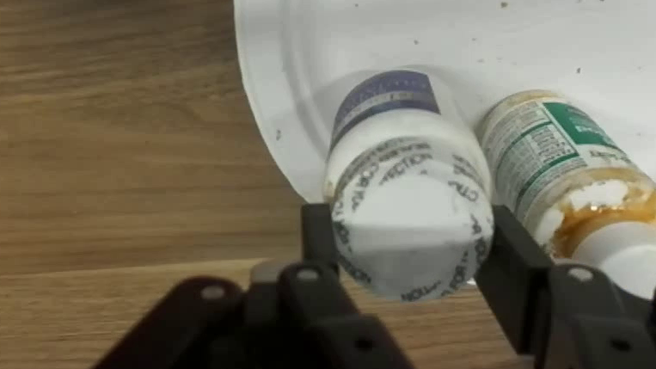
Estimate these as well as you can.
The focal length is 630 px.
Operator: Does the white bottle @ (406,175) stay within the width that fits between gripper fingers opened to 7.1 cm? Return a boolean.
Robot: true
Operator: If the robot picked up the white bottle, which horizontal direction would it need to carry it to reach the green label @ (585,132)?
Robot: right
